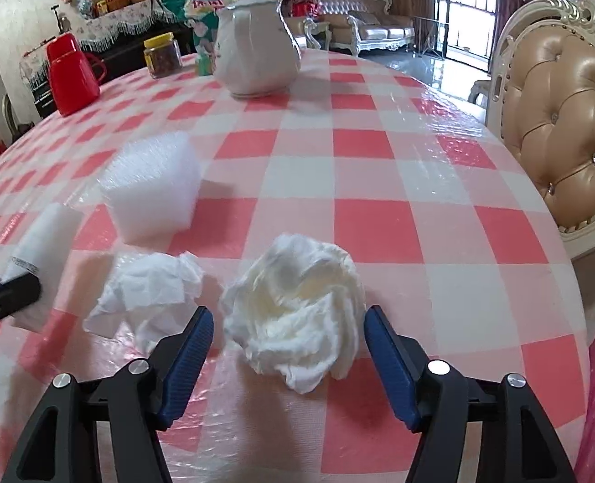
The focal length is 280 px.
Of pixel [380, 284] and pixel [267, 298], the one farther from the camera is pixel [380, 284].
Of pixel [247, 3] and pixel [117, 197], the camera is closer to pixel [117, 197].
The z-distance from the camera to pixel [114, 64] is 158.2 cm.
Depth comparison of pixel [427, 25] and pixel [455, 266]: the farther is pixel [427, 25].
